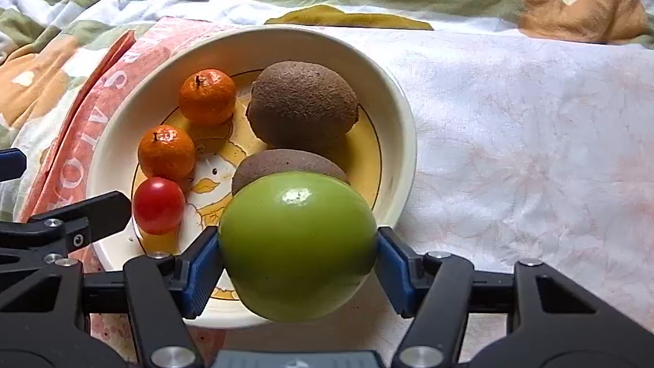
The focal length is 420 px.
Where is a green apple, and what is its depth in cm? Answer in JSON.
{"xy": [296, 235], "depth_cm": 11.5}
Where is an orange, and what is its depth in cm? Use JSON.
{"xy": [209, 92], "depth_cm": 26.5}
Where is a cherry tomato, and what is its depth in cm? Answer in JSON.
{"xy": [158, 199], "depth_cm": 23.5}
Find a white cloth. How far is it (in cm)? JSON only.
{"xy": [554, 151], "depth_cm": 22.4}
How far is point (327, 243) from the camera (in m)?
0.115
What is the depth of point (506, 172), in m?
0.225
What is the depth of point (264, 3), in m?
0.678
